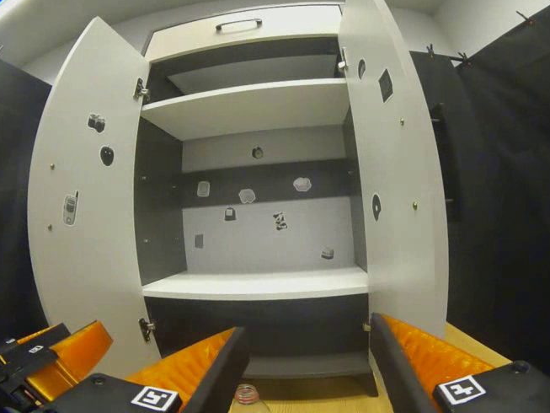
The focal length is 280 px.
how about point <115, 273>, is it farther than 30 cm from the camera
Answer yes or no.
Yes.
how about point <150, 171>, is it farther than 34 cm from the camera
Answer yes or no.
Yes.
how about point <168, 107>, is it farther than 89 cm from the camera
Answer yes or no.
No.
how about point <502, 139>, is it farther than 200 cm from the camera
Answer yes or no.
No.
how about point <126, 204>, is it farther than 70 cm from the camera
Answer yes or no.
No.
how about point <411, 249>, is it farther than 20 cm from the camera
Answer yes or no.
Yes.
